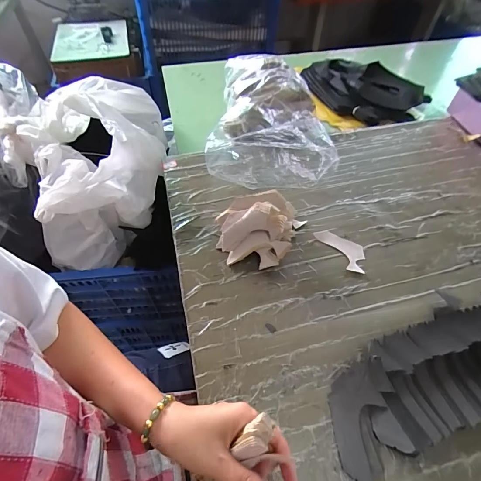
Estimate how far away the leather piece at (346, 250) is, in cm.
51.3
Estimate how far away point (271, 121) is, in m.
0.609
